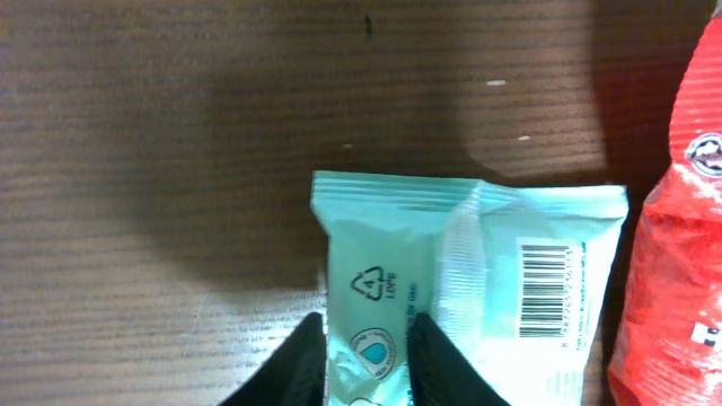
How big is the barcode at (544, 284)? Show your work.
Physical span ≈ 2.7 cm
Edges: (543, 338), (546, 244)
Span in pixels = √((546 - 543)² + (338 - 244)²) = 94 px
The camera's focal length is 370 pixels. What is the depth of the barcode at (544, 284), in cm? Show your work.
Depth = focal length · physical span / span in pixels = 370 · 2.7 / 94 = 10.6 cm
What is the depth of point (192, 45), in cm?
9.1
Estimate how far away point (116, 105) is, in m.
0.093
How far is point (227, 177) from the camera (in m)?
0.099
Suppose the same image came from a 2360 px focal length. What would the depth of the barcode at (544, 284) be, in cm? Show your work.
Depth = focal length · physical span / span in pixels = 2360 · 2.7 / 94 = 67.8 cm
